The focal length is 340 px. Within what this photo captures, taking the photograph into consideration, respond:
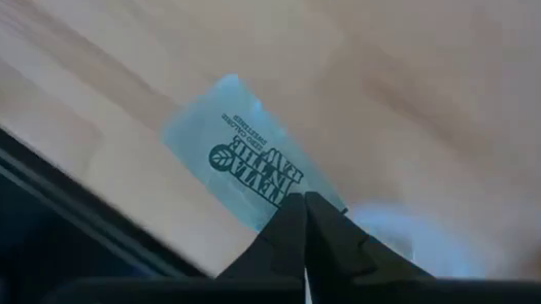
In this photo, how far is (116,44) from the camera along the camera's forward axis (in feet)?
0.641

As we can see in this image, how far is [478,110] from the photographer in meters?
0.176

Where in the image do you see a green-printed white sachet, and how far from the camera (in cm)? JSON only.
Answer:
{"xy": [245, 159], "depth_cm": 10.8}

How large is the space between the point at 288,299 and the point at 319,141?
0.165 metres

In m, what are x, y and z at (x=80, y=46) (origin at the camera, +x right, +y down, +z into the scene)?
(-0.114, -0.063, 0.199)

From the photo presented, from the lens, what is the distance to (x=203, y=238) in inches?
8.96

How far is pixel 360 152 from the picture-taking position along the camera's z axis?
0.193 meters

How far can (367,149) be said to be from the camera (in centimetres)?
19.2

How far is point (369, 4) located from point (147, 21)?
0.122 meters

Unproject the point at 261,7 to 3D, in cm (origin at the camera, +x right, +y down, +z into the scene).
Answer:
(-0.5, -7.7, 17.7)

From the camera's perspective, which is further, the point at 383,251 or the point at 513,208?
the point at 513,208

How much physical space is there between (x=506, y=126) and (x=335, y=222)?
0.496 feet

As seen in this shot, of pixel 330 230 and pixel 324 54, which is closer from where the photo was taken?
pixel 330 230

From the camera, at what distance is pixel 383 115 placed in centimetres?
18.5

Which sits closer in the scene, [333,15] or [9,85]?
[333,15]

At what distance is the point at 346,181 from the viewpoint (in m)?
0.200

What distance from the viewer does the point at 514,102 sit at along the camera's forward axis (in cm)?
17.2
